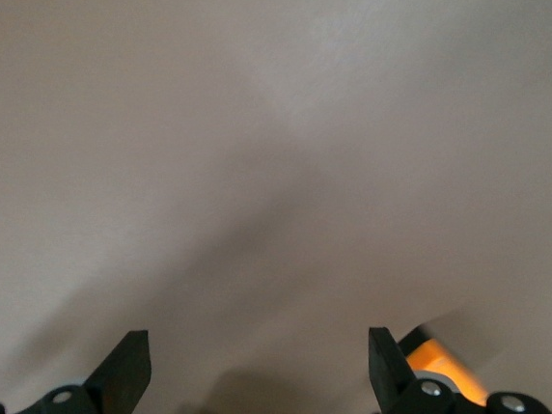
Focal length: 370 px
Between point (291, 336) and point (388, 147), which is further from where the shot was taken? point (291, 336)
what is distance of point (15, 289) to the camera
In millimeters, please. 458
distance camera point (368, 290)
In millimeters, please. 432
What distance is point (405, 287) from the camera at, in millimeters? 428
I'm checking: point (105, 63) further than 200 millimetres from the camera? Yes
